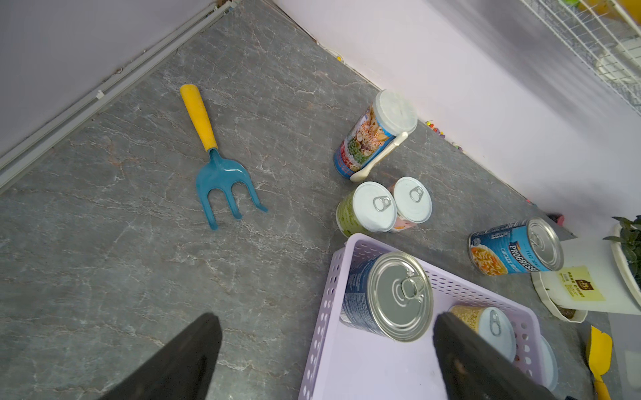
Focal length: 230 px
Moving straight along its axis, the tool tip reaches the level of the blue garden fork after 24.0 cm.
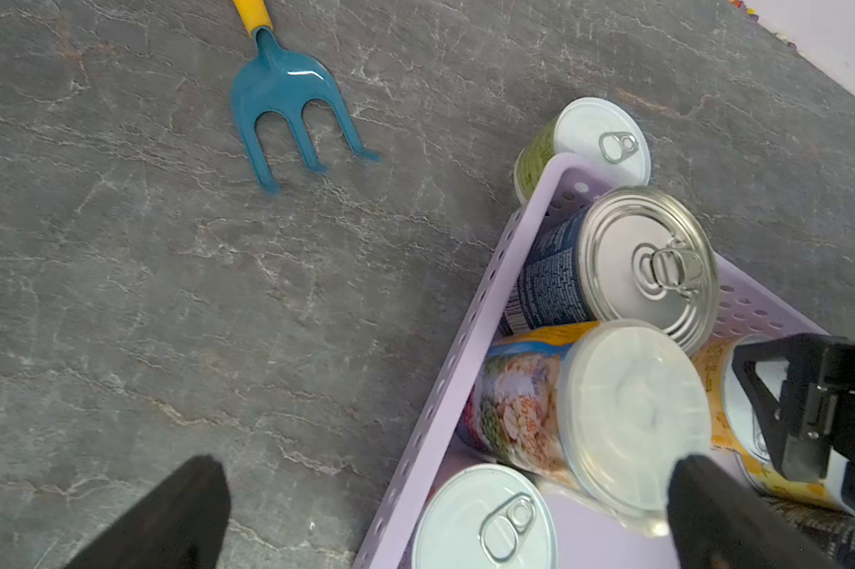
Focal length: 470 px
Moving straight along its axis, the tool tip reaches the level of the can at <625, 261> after 13.5 cm.
